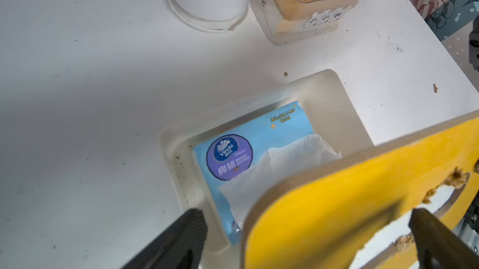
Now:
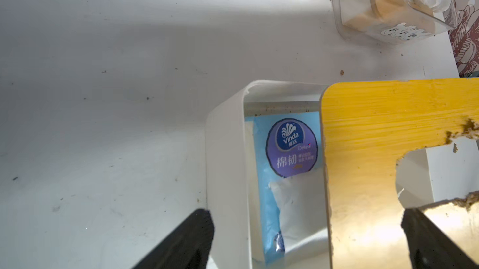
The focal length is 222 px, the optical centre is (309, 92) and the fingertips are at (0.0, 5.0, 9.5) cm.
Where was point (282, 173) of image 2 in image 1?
[225, 178]
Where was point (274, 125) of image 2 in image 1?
[210, 146]
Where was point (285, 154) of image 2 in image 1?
[224, 163]
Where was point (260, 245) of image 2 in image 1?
[222, 234]
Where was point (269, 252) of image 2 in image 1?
[231, 235]
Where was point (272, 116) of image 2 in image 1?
[207, 141]
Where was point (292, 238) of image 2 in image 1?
[243, 220]
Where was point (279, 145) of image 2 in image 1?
[217, 158]
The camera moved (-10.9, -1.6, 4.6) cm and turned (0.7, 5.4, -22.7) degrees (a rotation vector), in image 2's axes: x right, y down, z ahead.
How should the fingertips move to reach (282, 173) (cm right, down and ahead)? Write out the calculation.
In image 1: (225, 178)
Lens distortion: small
Without the rotation = (225, 178) rotated by (-0.7, -5.4, 22.7) degrees = (171, 140)
Parallax in x = 171 − 282 = -111 px
Pixels from centre = 171 − 309 = -138 px
Depth = (focal length × move right − pixels from centre × move ahead) / parallax = (222 × (-10.9) − (-138) × 4.6) / (-111) = (-2419.8 − (-634.8)) / (-111) = -1785 / (-111) = 16.1 cm
Right of the camera ≈ -1.9 cm
Down from the camera ≈ 5.5 cm
From the fingertips = (right, down, depth) − fingertips = (-1.9, 5.5, 16.1) − (0.0, 5.0, 9.5) = (-1.9, 0.5, 6.6) cm
Between the fingers? no
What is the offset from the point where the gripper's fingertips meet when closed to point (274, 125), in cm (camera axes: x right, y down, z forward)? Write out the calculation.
In image 1: (210, 146)
Lens distortion: small
Without the rotation = (210, 146) rotated by (-0.7, -5.4, 22.7) degrees = (169, 103)
Parallax in x = 169 − 274 = -105 px
Pixels from centre = 169 − 309 = -140 px
Depth = (focal length × move right − pixels from centre × move ahead) / parallax = (222 × (-10.9) − (-140) × 4.6) / (-105) = (-2419.8 − (-644)) / (-105) = -1775.8 / (-105) = 16.9 cm
Right of the camera = (x − centre x) × depth / focal length = (274 − 309) × 16.9 / 222 = -2.7 cm
Down from the camera = (y − centre y) × depth / focal length = (125 − 92) × 16.9 / 222 = 2.5 cm
From the fingertips = (right, down, depth) − fingertips = (-2.7, 2.5, 16.9) − (0.0, 5.0, 9.5) = (-2.7, -2.5, 7.4) cm
Between the fingers? no
